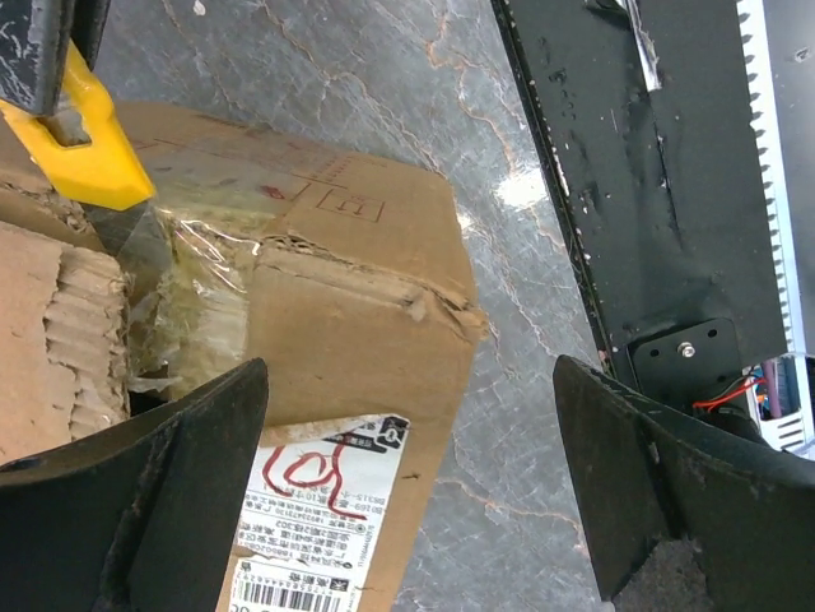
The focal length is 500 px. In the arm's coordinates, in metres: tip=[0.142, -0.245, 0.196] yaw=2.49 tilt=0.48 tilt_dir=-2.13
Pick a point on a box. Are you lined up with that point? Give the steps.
Box: at (366, 319)
Going straight down, the gripper lands at: (410, 365)
Offset right in the image ~ -0.013 m
Offset up in the image ~ 0.017 m
Image right, in the arm's axes = (cos(yaw), sin(yaw)) = (cos(2.49), sin(2.49)) = (-0.795, 0.606)
Image up, in the arm's axes = (-sin(yaw), cos(yaw)) = (-0.606, -0.795)
Move = offset right * image right + offset up * image up = -0.013 * (-0.795, 0.606) + 0.017 * (-0.606, -0.795) = (0.000, -0.021) m
Goal = tip + move = (0.142, -0.245) + (0.000, -0.021) = (0.142, -0.266) m
Length of the move = sqrt(0.000**2 + (-0.021)**2) = 0.021 m
Lined up (within 0.02 m)? 0.021 >= 0.02, so no
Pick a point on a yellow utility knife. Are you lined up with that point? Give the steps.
Yellow utility knife: at (94, 168)
Going straight down, the gripper lands at: (410, 365)
Offset right in the image ~ -0.077 m
Offset up in the image ~ 0.060 m
Image right, in the arm's axes = (cos(yaw), sin(yaw)) = (cos(2.49), sin(2.49)) = (-0.795, 0.606)
Image up, in the arm's axes = (-sin(yaw), cos(yaw)) = (-0.606, -0.795)
Move = offset right * image right + offset up * image up = -0.077 * (-0.795, 0.606) + 0.060 * (-0.606, -0.795) = (0.025, -0.094) m
Goal = tip + move = (0.142, -0.245) + (0.025, -0.094) = (0.167, -0.339) m
Length of the move = sqrt(0.025**2 + (-0.094)**2) = 0.097 m
Lined up (within 0.02 m)? 0.097 >= 0.02, so no
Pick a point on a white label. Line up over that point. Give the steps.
White label: at (315, 502)
Going straight down, the gripper lands at: (410, 365)
Offset right in the image ~ -0.035 m
Offset up in the image ~ -0.058 m
Image right, in the arm's axes = (cos(yaw), sin(yaw)) = (cos(2.49), sin(2.49)) = (-0.795, 0.606)
Image up, in the arm's axes = (-sin(yaw), cos(yaw)) = (-0.606, -0.795)
Move = offset right * image right + offset up * image up = -0.035 * (-0.795, 0.606) + (-0.058) * (-0.606, -0.795) = (0.063, 0.025) m
Goal = tip + move = (0.142, -0.245) + (0.063, 0.025) = (0.205, -0.220) m
Length of the move = sqrt(0.063**2 + 0.025**2) = 0.068 m
Lined up already (within 0.02 m)? 0.068 >= 0.02, so no
